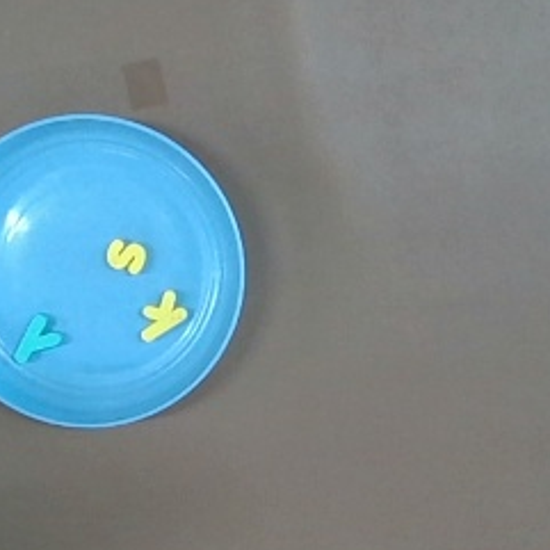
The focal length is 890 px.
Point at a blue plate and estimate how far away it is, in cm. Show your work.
Position in the image: (49, 211)
Endpoints: (86, 115), (86, 425)
Span in the image = 425 − 115 = 310 px
Real span ≈ 19.7 cm
Depth = focal length × real span ÷ span in the image = 890 × 19.7 ÷ 310 = 56.6 cm
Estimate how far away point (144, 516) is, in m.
0.593
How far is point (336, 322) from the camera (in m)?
0.585
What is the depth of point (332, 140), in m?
0.575
